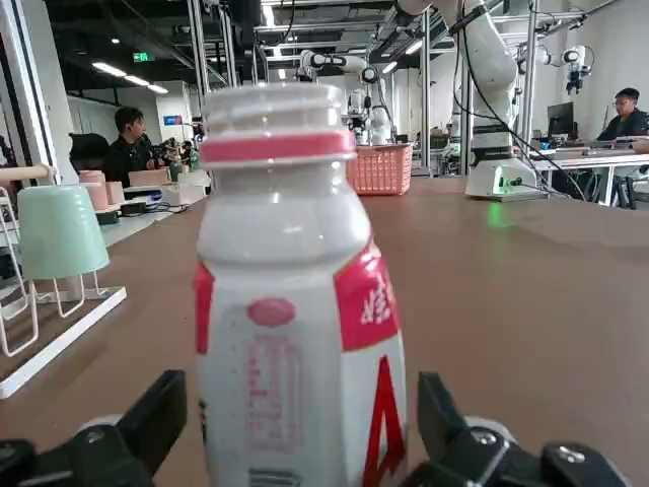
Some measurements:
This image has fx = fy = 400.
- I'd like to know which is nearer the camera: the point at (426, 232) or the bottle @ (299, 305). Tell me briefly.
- The bottle @ (299, 305), it seems.
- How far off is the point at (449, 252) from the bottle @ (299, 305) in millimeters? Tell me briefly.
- About 595 millimeters.
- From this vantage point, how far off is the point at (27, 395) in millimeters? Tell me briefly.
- Roughly 323 millimeters.
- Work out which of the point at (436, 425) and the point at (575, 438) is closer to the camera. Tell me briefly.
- Looks like the point at (436, 425).
